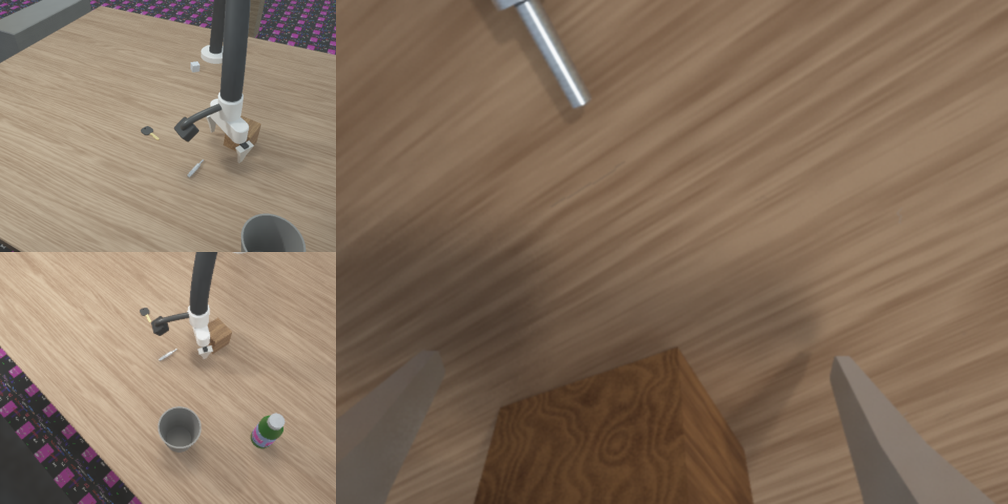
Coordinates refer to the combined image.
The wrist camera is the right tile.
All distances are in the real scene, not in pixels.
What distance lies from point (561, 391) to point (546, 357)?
12mm

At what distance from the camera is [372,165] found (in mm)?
98

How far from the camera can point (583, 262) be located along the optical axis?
113 millimetres

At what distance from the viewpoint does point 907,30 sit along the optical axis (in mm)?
87

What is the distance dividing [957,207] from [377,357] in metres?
0.146

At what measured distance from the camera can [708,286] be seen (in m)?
0.119

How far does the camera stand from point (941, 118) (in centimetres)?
9.6

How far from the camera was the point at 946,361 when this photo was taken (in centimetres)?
14.0

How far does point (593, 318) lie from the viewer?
0.124 m

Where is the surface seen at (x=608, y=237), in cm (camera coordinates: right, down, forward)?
(-1.4, -0.3, 11.0)

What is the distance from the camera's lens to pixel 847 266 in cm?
11.7

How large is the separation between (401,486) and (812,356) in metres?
0.143

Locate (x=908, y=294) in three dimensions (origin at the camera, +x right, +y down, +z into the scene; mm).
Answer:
(61, 11, 123)

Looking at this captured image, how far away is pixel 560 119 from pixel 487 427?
10.1cm

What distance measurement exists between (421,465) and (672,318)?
10.2 cm

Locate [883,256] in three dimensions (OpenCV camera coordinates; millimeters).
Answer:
(50, 1, 116)

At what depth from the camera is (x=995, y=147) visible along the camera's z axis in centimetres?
10.0
